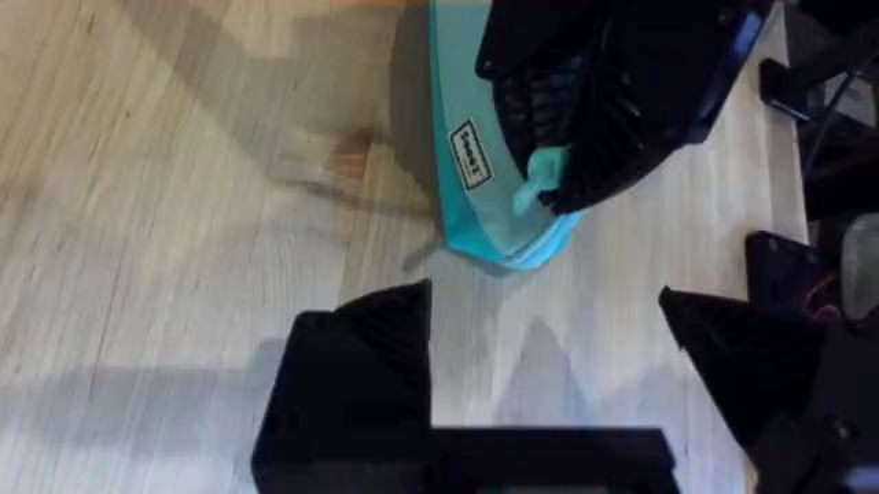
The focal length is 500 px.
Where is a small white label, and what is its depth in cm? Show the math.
Location: (474, 169)
Edge pixels: (458, 126), (480, 184)
Apparent size = √((480 − 458)² + (184 − 126)²) = 62 px
Real size ≈ 3.2 cm
Distance = focal length × real size ÷ apparent size = 500 × 3.2 ÷ 62 = 25.8 cm
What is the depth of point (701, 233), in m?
0.359
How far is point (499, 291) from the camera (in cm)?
28.9
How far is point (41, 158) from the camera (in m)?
0.223
